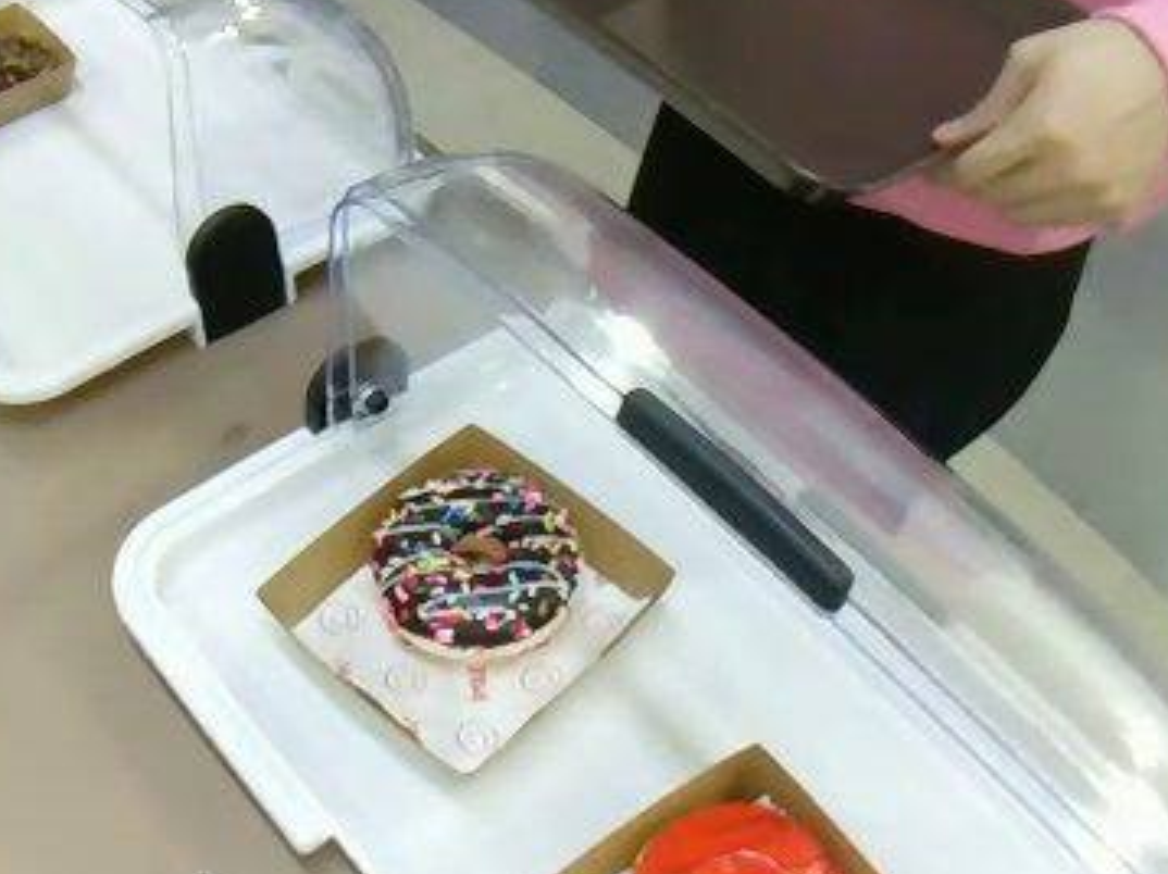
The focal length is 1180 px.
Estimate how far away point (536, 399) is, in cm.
62.3
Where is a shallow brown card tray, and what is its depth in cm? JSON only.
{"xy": [817, 27], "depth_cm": 52.1}
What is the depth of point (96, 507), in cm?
56.6
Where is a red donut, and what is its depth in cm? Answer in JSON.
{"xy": [738, 859], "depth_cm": 45.2}
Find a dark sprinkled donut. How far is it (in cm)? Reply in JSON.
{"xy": [477, 559], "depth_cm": 51.9}
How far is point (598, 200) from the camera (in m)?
0.47
